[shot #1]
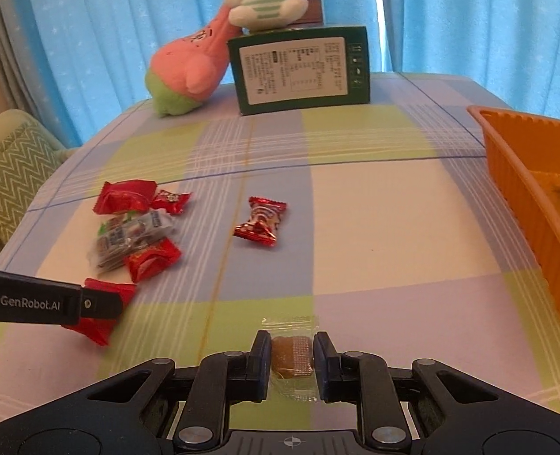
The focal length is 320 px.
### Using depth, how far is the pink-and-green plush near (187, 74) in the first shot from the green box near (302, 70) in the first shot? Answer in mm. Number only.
188

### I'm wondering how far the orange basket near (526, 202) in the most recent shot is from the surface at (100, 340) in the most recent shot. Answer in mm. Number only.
334

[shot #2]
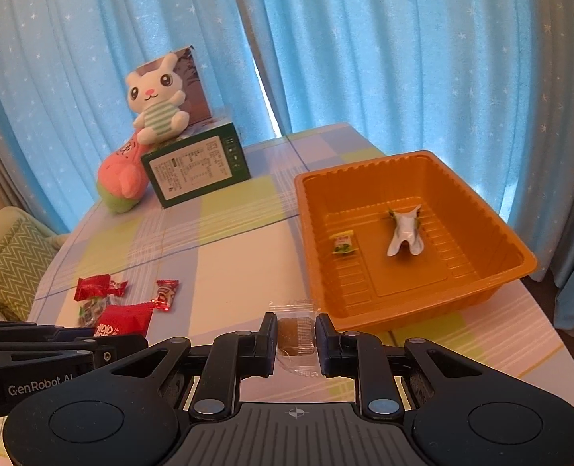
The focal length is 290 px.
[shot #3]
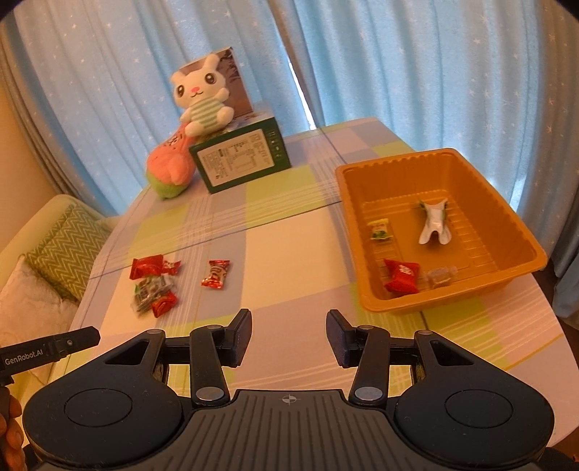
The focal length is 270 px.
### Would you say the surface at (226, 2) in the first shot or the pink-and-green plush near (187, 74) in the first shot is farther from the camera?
pink-and-green plush near (187, 74) in the first shot

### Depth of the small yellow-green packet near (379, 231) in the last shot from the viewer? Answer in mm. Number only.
364

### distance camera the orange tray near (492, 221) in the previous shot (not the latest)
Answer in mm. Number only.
264

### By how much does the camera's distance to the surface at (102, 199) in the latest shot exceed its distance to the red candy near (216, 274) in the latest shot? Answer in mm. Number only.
906

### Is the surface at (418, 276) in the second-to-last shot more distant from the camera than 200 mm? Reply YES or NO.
YES

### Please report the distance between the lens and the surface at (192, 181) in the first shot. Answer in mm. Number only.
366

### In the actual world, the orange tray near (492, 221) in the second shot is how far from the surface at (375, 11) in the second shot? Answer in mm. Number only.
677

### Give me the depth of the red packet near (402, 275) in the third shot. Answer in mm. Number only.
282

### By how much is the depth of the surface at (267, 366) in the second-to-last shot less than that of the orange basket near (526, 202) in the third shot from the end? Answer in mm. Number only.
119

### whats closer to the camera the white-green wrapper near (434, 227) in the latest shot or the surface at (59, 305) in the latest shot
white-green wrapper near (434, 227) in the latest shot

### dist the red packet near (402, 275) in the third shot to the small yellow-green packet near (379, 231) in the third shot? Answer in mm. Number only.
99

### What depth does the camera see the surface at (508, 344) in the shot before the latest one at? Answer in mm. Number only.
215

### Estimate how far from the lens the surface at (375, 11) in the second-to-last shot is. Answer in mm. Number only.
612

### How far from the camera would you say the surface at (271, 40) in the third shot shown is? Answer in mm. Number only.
593

